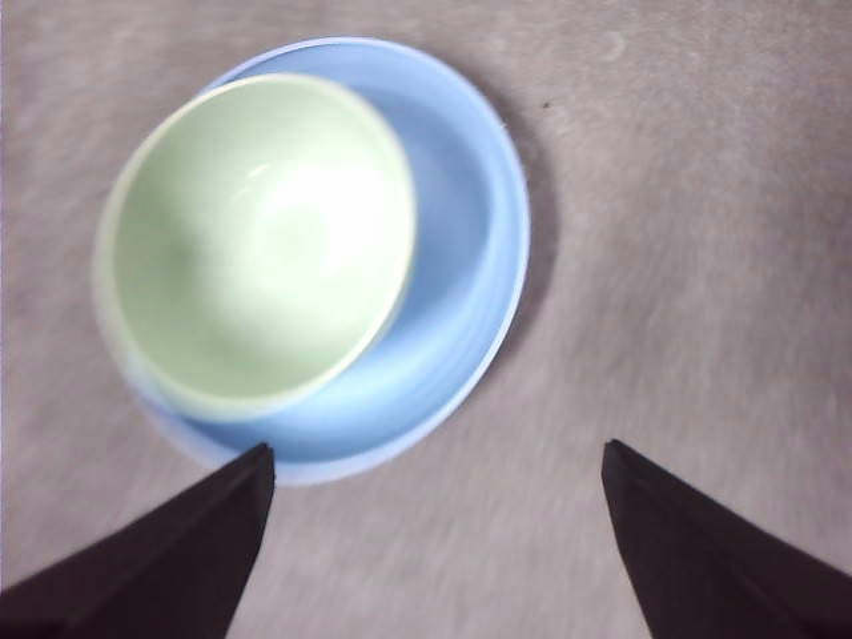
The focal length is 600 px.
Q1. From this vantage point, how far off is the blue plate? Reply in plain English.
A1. Close to 273 millimeters.

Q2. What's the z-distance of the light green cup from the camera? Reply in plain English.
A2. Around 304 millimeters.

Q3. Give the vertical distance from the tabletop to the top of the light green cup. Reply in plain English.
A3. Its top is 63 millimeters up.

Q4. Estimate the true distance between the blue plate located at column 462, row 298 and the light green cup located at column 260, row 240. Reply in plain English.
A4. Around 110 millimeters, point to point.

